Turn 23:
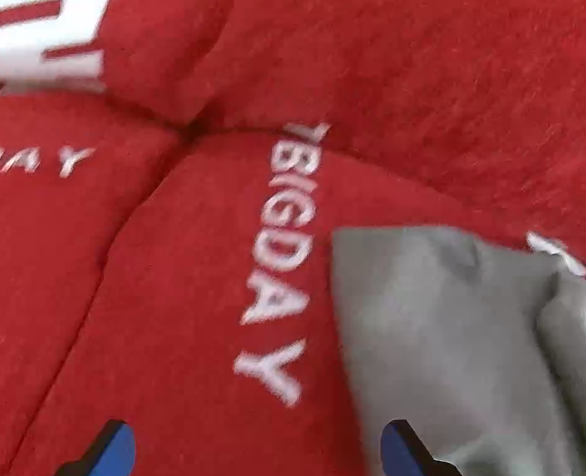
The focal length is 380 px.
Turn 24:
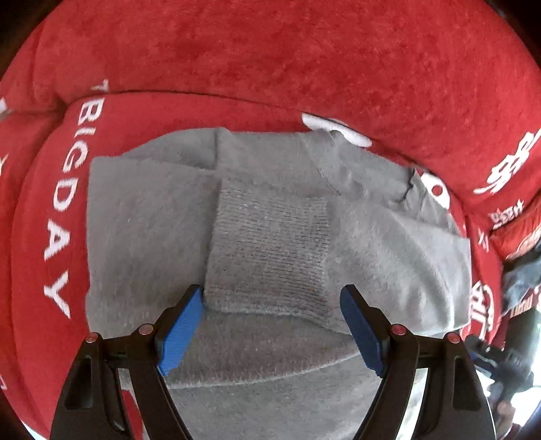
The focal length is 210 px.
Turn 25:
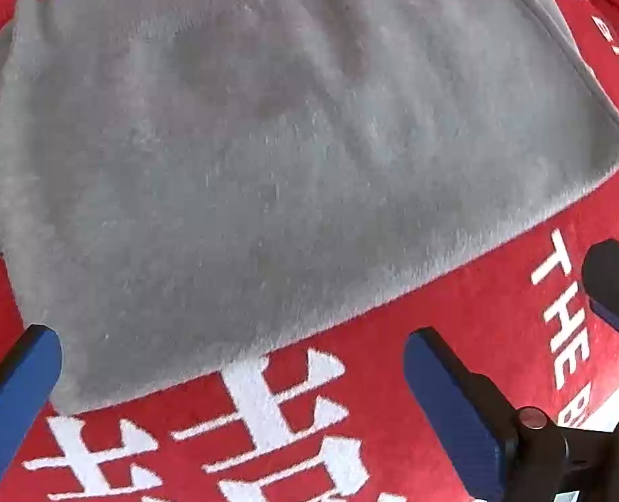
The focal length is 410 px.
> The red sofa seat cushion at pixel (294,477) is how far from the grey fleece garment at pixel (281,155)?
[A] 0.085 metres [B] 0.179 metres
[B] 0.179 metres
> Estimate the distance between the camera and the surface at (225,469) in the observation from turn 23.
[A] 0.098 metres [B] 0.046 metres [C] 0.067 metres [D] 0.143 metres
[D] 0.143 metres
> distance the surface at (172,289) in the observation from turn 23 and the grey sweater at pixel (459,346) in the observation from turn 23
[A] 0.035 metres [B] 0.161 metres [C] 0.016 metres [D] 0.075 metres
[B] 0.161 metres
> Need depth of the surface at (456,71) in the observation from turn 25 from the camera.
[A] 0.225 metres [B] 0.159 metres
[A] 0.225 metres
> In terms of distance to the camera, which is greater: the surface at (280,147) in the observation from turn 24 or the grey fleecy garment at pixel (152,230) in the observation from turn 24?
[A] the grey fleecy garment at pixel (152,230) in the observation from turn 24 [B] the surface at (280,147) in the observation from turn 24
[B] the surface at (280,147) in the observation from turn 24
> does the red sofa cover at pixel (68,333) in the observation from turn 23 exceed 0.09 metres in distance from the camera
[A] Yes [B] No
[A] Yes
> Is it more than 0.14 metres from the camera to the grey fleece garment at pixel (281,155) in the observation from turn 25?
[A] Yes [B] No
[A] Yes
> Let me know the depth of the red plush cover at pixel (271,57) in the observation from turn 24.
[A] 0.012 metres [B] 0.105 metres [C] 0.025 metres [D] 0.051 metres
[B] 0.105 metres
